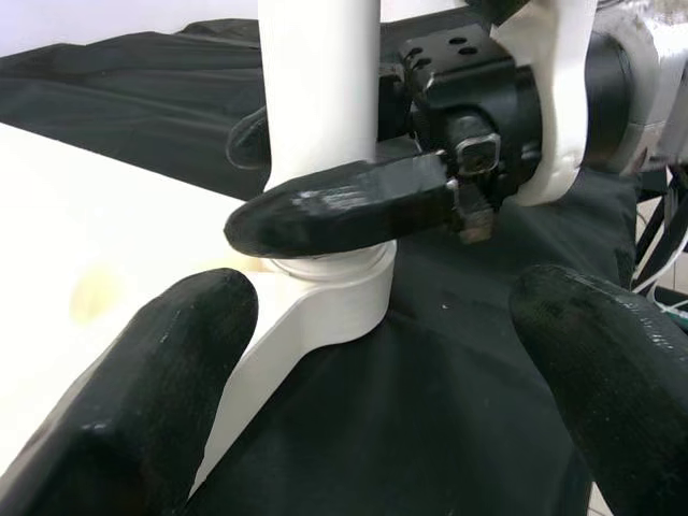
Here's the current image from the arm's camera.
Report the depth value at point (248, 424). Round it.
As far as I can tell, point (248, 424) is 16 cm from the camera.
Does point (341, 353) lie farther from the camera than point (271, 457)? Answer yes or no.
Yes.
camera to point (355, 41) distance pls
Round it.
Point (355, 41) has a depth from the camera of 13 cm.
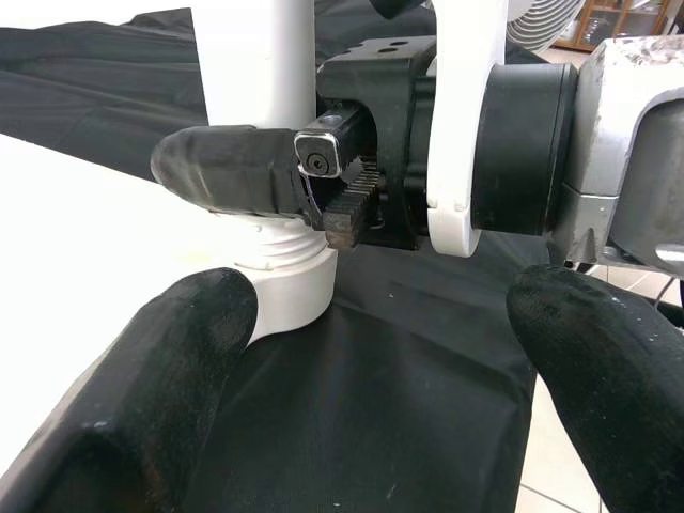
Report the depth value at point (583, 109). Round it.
As far as I can tell, point (583, 109) is 9 cm from the camera.
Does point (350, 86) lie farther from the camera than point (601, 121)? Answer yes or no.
Yes.
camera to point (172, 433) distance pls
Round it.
Point (172, 433) has a depth from the camera of 6 cm.
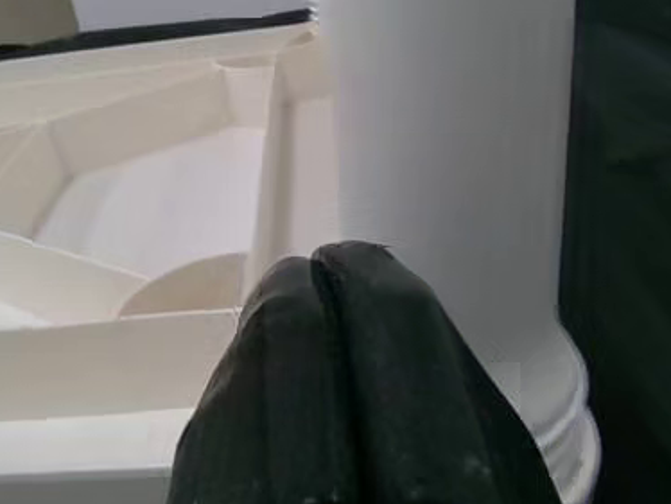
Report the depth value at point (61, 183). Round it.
As far as I can tell, point (61, 183) is 31 cm from the camera.
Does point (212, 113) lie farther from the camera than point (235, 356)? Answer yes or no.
Yes.
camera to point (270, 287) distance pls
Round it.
Point (270, 287) has a depth from the camera of 8 cm.
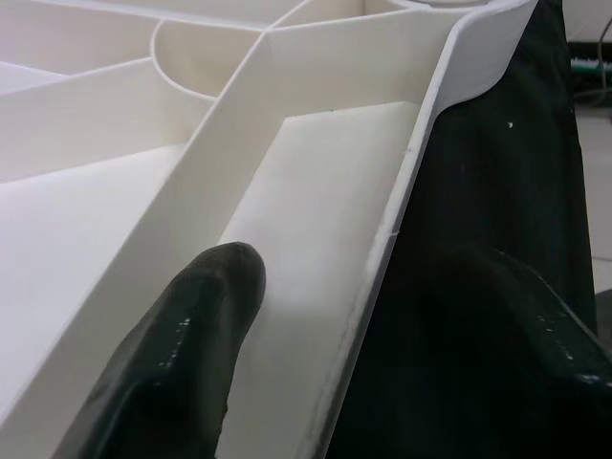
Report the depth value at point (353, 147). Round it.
As far as I can tell, point (353, 147) is 15 cm from the camera.
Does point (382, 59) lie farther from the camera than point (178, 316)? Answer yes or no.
Yes.
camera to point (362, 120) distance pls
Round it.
Point (362, 120) has a depth from the camera of 15 cm.
